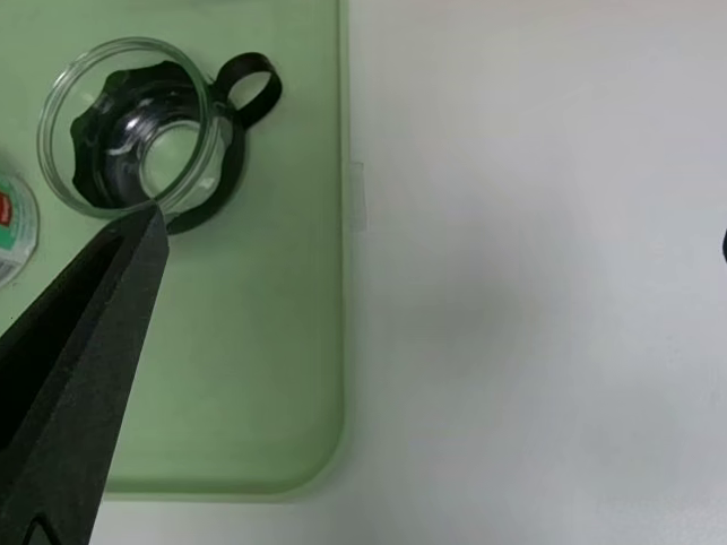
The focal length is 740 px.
Find the distance between the spot at pixel <412, 65> and the camera. In cm, please.
Answer:
Approximately 32.1 cm
Is it the spot at pixel <83, 422> or the spot at pixel <461, 280> that's closer to the camera?
Answer:
The spot at pixel <83, 422>
I want to know how far the spot at pixel <482, 493> is from the camera. In cm, please.
Answer:
Approximately 28.1 cm
How far is the spot at pixel <482, 493> away from the spot at pixel <461, 280> in cm?
Answer:
Approximately 8.3 cm
Is the separation between the spot at pixel <147, 364> and the camera under 20 cm? Write 1 for yes and 0 for no.
Answer:
0
How far is the spot at pixel <147, 364> located from the spot at pixel <83, 422> in cm?
Answer:
Approximately 24.6 cm
How far is the spot at pixel <440, 400> from me, looking through this camera in cm?
Answer:
Approximately 29.2 cm
How far into the scene is the spot at pixel <632, 188>, counting from the camera in cm?
Answer:
Approximately 28.8 cm
